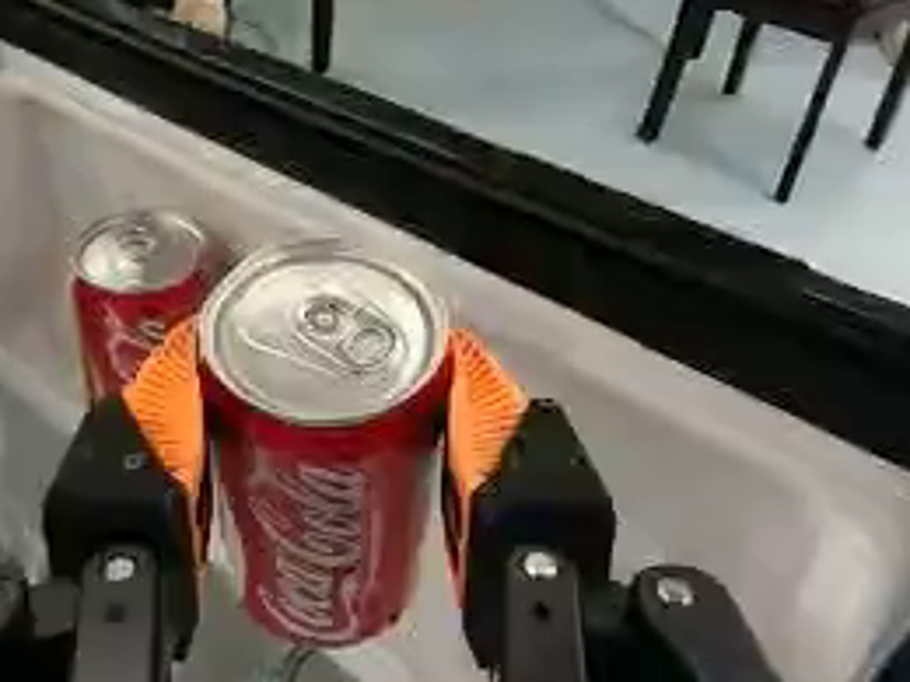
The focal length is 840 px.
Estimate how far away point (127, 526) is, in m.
0.137
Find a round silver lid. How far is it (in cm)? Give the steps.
Position in the image: (369, 347)
Edges: (222, 286), (422, 386)
Span in the image = sqrt((422 - 222)**2 + (386 - 286)**2) = 224 px
True span ~ 5.1 cm
Distance = focal length * true span / span in the image = 840 * 5.1 / 224 = 19.1 cm
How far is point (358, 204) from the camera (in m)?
0.292
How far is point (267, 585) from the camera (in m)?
0.213
